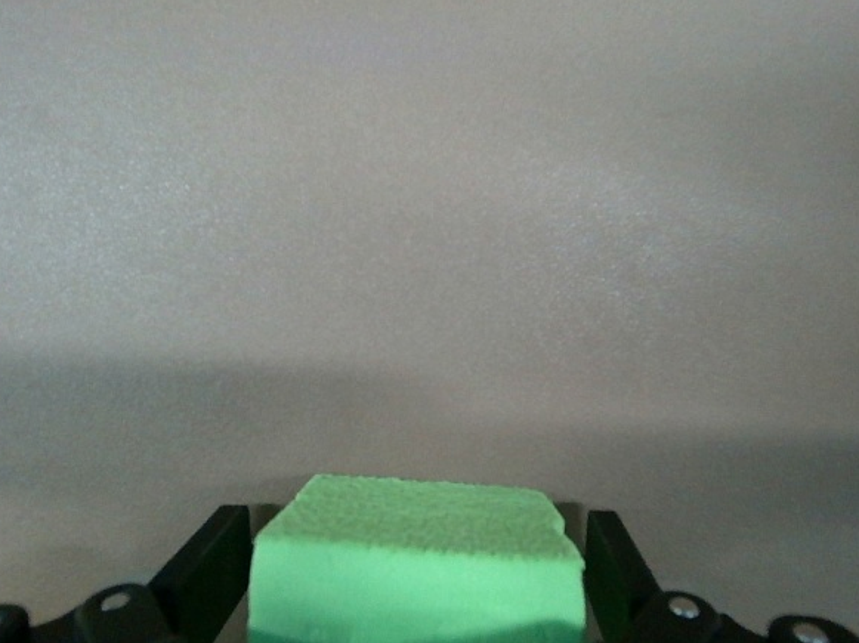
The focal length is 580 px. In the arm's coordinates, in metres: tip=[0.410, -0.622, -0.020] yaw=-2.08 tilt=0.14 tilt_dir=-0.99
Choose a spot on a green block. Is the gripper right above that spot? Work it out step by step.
Green block: at (419, 568)
Where the gripper would land: (419, 539)
Offset right in the image ≈ 0.000 m
Offset up in the image ≈ 0.015 m, after correcting for the viewing angle (in raw pixels, the point is below the landing spot)
Image right, in the arm's axes = (cos(yaw), sin(yaw)) = (cos(-2.08), sin(-2.08)) = (-0.487, -0.873)
Image up, in the arm's axes = (-sin(yaw), cos(yaw)) = (0.873, -0.487)
Move = offset right × image right + offset up × image up = 0.000 × (-0.487, -0.873) + 0.015 × (0.873, -0.487) = (0.013, -0.007) m
New position = tip + move = (0.410, -0.622) + (0.013, -0.007) = (0.423, -0.629) m
Length of the move = √(0.013² + (-0.007)²) = 0.015 m
Lined up (within 0.02 m)? 0.015 < 0.02, so yes
